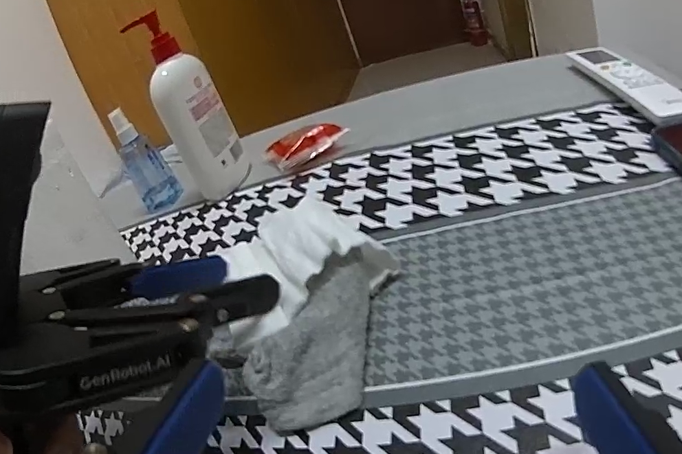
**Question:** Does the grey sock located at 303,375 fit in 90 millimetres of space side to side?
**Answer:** yep

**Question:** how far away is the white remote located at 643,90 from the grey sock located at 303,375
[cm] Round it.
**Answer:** 32 centimetres

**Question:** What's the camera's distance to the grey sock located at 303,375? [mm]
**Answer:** 174 millimetres

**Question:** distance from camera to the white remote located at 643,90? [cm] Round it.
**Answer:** 28 centimetres

